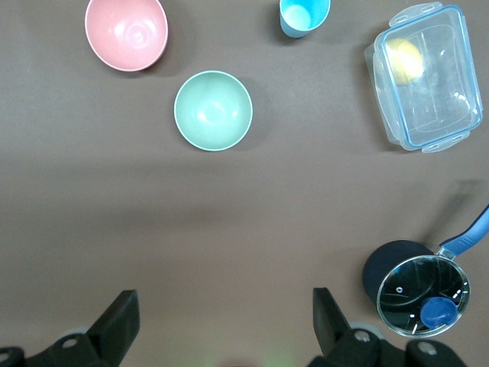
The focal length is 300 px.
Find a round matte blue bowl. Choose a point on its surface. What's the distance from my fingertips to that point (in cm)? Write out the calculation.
Where the fingertips would meet: at (226, 292), depth ~ 16.4 cm
Round matte blue bowl: at (212, 102), depth ~ 54.2 cm
Ahead = object depth - fingertip depth = 54.2 - 16.4 = 37.8 cm
Right of the fingertips ~ -5.1 cm
Down from the fingertips ~ -21.0 cm
Total distance = sqrt(ahead**2 + right**2 + down**2) = sqrt(37.8**2 + (-5.1)**2 + (-21.0)**2) = 43.5 cm
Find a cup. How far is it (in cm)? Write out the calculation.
Pixel: (301, 15)
Opposite edges: (280, 19), (325, 19)
Apparent span = 325 - 280 = 45 px
Physical span ~ 7.0 cm
Distance from the camera = focal length * physical span / apparent span = 300 * 7.0 / 45 = 46.7 cm
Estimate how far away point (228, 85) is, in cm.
52.3
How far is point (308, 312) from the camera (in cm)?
64.6
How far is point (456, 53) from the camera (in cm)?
48.3
